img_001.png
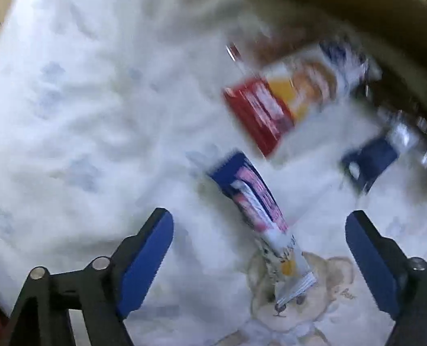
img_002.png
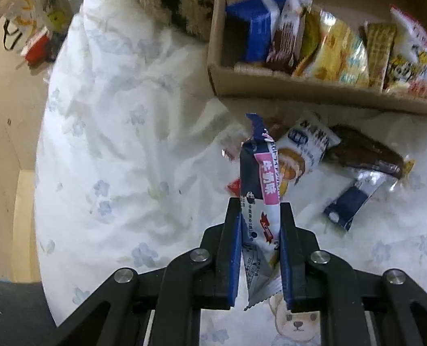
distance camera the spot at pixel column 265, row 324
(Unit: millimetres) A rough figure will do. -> 172 mm
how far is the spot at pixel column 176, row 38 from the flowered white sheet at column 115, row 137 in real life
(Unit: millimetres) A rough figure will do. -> 129 mm
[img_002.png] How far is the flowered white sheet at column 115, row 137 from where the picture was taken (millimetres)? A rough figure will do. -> 221 mm
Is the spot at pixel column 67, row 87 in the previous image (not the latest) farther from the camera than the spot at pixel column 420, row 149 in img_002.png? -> no
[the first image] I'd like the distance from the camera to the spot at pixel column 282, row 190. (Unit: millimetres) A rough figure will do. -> 136 mm
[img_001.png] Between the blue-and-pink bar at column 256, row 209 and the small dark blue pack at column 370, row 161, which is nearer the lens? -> the blue-and-pink bar
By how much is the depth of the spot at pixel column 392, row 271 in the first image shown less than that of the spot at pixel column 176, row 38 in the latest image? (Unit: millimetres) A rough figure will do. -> 190 mm
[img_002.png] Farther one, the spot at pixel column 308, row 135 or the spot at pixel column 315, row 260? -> the spot at pixel column 308, row 135
